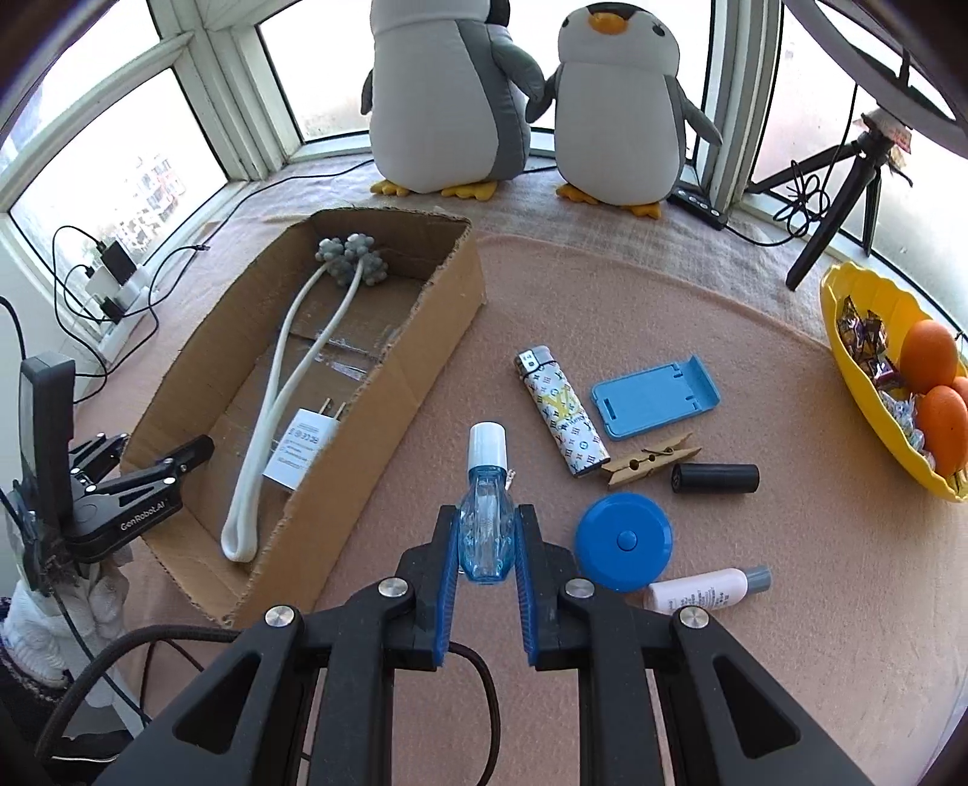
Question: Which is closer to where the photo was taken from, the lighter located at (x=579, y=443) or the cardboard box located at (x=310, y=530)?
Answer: Going with the cardboard box.

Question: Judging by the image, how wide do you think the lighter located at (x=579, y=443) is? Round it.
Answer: Around 2cm, I'd say.

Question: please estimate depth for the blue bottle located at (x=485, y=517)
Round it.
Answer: Approximately 11cm.

